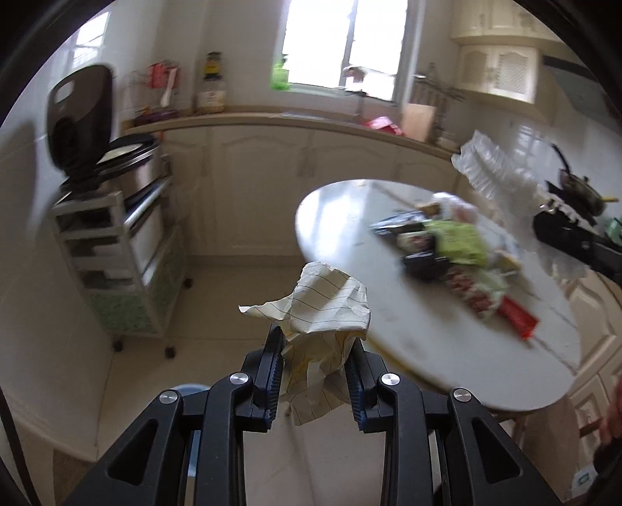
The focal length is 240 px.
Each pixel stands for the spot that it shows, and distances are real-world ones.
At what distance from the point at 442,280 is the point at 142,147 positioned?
831mm

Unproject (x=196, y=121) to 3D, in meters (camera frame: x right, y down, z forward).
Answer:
(-0.481, -0.621, 0.792)

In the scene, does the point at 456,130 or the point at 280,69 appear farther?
the point at 456,130

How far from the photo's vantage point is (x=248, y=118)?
0.837 m

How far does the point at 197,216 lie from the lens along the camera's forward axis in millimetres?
1065

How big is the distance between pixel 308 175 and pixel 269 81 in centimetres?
75.3

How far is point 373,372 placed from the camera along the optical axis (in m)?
0.086

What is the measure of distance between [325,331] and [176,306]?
3.803ft

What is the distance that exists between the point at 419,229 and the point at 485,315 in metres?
0.151

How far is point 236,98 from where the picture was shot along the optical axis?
115.1 centimetres

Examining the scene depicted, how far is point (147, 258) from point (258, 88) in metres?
1.163

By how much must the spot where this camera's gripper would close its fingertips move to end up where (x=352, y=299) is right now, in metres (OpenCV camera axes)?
(0.018, -0.023, -0.019)

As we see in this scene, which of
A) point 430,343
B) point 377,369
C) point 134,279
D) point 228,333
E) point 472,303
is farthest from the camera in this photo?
point 228,333

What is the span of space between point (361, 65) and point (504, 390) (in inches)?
72.97

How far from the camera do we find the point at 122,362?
762 millimetres

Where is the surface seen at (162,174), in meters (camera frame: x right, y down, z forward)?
(-0.525, -0.342, 0.696)

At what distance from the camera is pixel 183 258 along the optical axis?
3.446 feet

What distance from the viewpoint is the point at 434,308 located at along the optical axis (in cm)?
25.0

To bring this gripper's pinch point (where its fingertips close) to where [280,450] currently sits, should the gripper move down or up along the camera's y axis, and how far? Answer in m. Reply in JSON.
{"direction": "down", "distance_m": 0.540}

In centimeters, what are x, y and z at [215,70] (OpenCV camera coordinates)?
(-54.3, -112.7, 94.8)

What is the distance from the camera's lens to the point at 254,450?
0.626 m

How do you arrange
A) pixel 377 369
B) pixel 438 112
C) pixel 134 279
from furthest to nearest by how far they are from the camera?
pixel 438 112
pixel 134 279
pixel 377 369

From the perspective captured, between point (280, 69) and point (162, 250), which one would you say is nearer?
point (162, 250)

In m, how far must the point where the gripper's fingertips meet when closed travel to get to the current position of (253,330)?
0.955

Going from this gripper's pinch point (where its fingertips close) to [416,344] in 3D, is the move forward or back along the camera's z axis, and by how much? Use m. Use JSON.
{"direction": "forward", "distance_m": 0.081}

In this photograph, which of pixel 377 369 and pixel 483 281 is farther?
pixel 483 281

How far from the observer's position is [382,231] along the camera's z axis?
353mm
